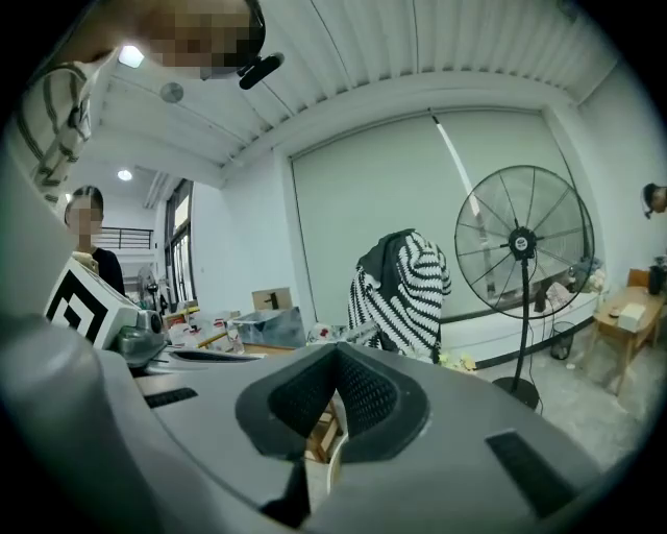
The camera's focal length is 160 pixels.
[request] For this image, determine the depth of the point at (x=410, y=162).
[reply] I'd say 1.22 m.
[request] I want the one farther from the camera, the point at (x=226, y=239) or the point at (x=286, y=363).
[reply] The point at (x=226, y=239) is further.
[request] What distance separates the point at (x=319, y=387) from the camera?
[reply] Looks like 0.08 m.
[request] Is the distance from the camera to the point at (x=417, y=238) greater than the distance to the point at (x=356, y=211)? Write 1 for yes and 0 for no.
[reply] 0
